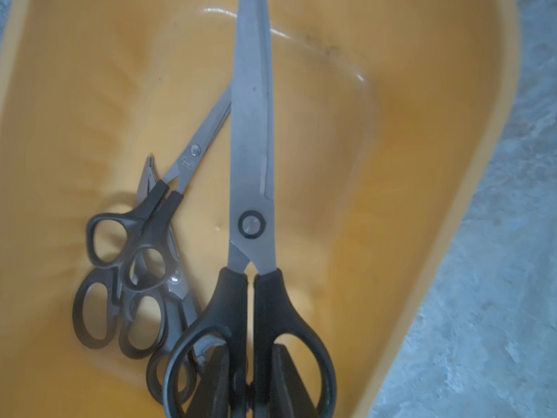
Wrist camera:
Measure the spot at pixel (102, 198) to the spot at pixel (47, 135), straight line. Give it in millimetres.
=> 47 millimetres
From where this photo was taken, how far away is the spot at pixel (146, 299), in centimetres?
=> 14.5 centimetres
